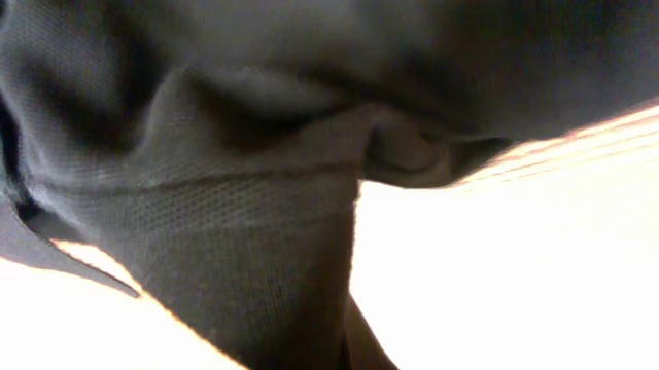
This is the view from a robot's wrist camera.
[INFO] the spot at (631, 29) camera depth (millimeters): 85
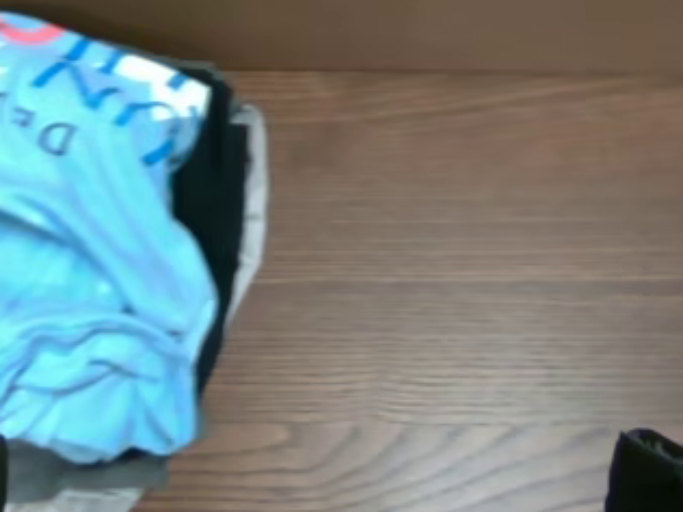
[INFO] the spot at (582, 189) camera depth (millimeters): 490
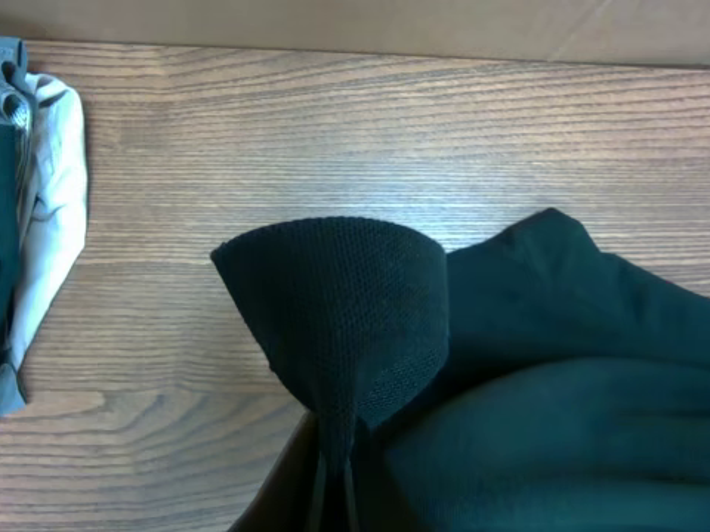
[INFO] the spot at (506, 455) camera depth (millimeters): 321
